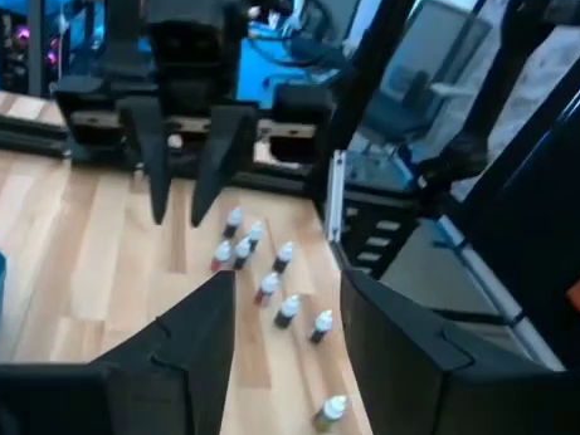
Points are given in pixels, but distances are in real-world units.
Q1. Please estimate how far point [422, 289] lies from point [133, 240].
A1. 73.9 inches

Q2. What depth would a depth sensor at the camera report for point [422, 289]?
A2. 84.6 inches

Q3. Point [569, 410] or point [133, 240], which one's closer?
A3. point [569, 410]

